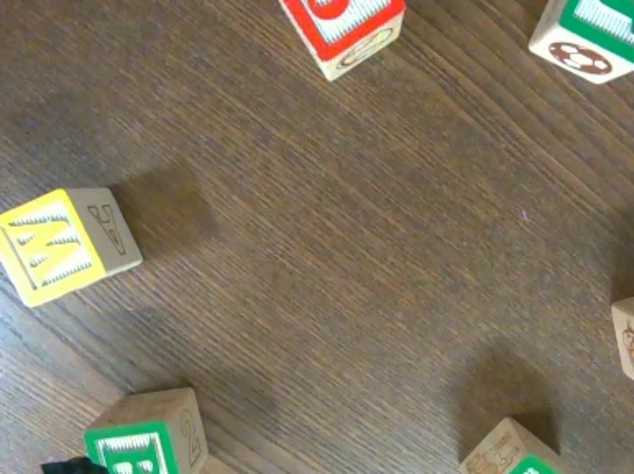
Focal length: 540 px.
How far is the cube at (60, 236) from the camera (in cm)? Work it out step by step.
Real span ≈ 3.0 cm
Edges: (43, 197), (82, 286)
Span in pixels = √((82 − 43)² + (286 − 197)²) = 97 px
Distance = focal length × real span ÷ span in pixels = 540 × 3.0 ÷ 97 = 16.7 cm
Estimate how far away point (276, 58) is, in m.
0.186
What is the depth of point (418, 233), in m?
0.198
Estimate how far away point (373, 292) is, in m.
0.202
